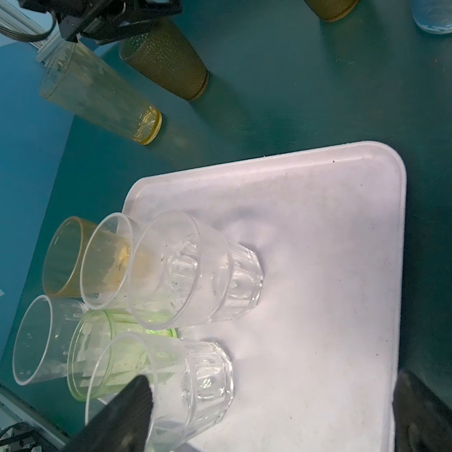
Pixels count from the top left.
[request] how much distance between gripper fingers and the tray at (x=301, y=438)
(in mm) Return JSON.
[reply] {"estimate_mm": 154}
